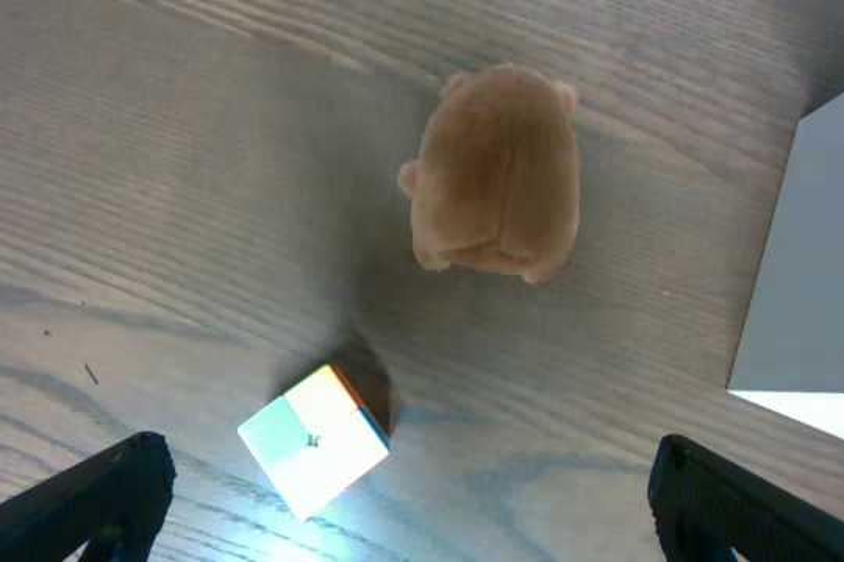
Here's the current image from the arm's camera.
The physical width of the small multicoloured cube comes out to 0.05 meters.
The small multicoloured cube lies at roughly 0.22 meters from the camera.
